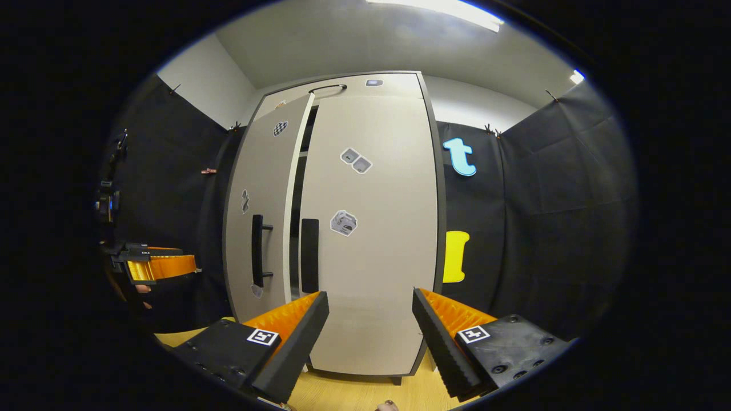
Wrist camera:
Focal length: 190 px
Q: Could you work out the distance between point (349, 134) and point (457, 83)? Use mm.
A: I get 2356mm.
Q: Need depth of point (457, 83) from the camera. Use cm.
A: 155.2cm, roughly.
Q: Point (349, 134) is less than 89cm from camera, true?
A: yes
